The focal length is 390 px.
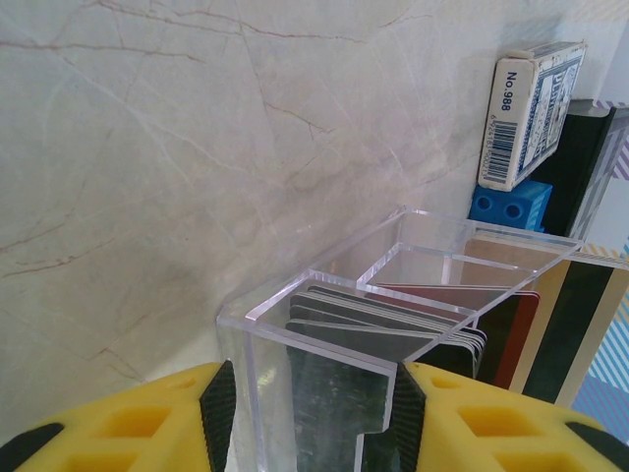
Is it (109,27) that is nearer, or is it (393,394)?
(109,27)

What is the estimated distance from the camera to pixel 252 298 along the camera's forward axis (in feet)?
0.37

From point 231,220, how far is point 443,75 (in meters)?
0.11

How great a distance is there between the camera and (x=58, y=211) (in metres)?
0.07

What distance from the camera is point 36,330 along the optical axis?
0.07 metres

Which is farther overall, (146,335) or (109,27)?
(146,335)

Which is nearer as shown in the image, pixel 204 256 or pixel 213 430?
pixel 213 430

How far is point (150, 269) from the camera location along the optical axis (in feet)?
0.28

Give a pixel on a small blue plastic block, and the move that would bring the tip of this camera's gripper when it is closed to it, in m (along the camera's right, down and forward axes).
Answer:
(508, 207), offset (0.110, -0.051, 0.120)

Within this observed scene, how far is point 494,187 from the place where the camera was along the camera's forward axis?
0.21m

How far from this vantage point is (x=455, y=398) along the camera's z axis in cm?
7.0

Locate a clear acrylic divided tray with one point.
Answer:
(323,263)

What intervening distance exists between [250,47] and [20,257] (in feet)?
0.20

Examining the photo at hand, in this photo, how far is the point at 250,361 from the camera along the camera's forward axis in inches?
4.15

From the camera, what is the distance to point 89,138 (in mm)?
68

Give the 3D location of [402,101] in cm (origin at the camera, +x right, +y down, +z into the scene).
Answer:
(3.4, -4.9, 13.8)

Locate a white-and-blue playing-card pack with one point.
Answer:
(526,113)

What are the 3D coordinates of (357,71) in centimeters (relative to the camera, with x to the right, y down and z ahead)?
(1.4, -5.0, 11.5)

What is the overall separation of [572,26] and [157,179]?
1.011ft

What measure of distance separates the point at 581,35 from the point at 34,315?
0.37 meters
